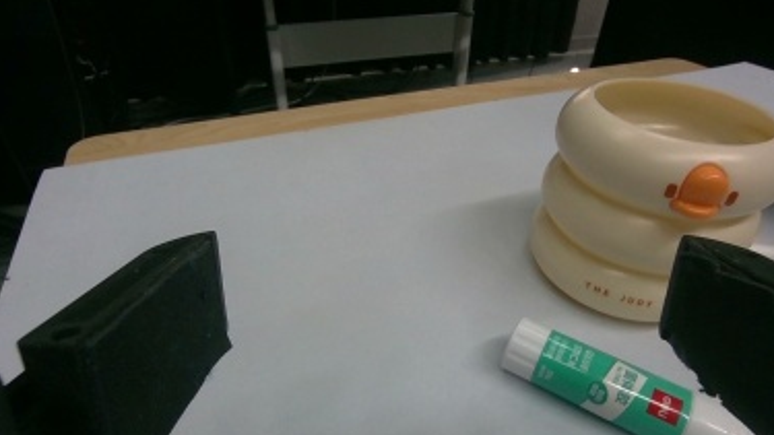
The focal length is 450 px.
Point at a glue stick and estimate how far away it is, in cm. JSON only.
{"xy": [675, 417], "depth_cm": 16.8}
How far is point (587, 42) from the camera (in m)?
2.757
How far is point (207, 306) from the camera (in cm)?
7.8
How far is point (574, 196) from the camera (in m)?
0.215
